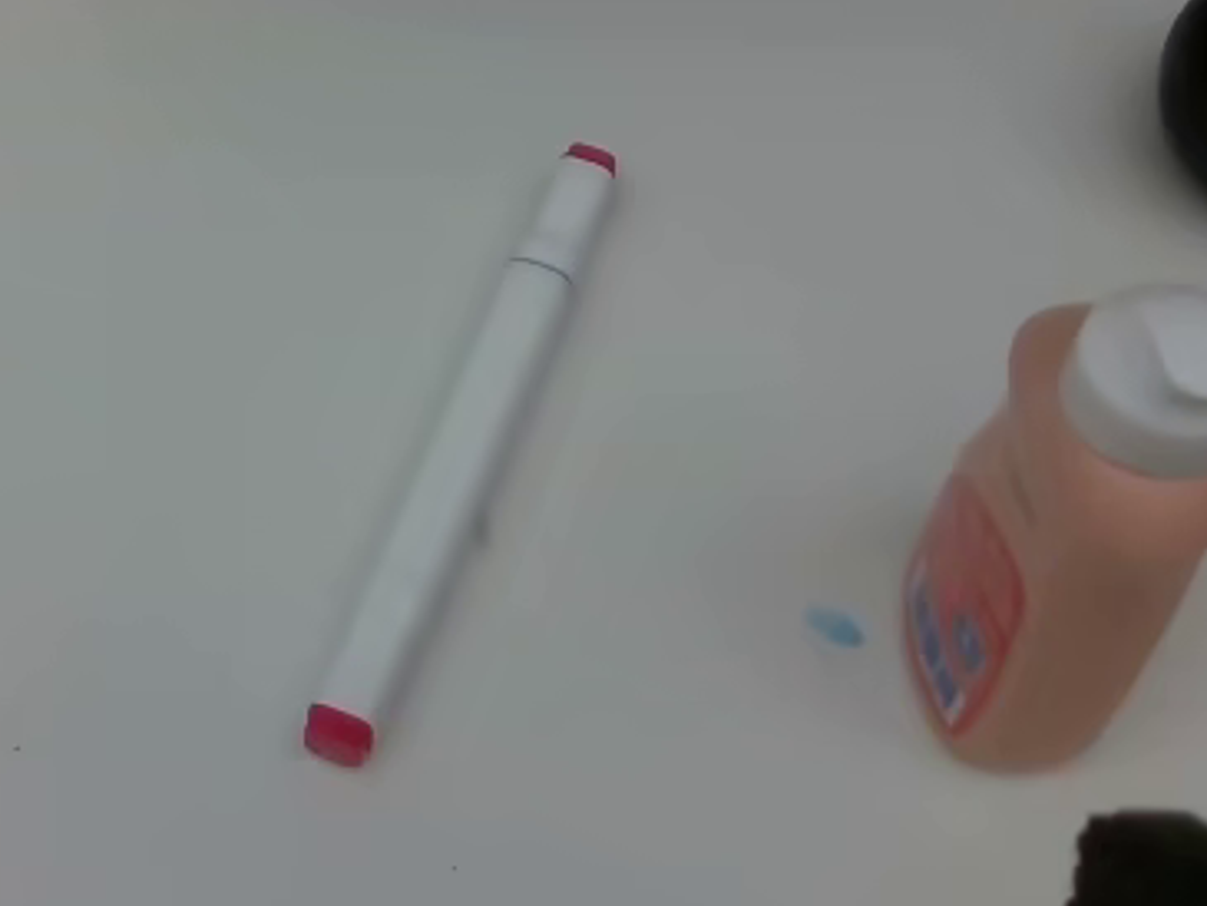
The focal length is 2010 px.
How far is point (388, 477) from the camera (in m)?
0.40
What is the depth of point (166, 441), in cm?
40.6
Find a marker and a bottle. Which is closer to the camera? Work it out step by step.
Marker: at (491, 398), depth ≈ 40.2 cm
Bottle: at (1086, 504), depth ≈ 31.0 cm
Comparison: 31.0 < 40.2
Closer: bottle
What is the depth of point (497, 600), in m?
0.39
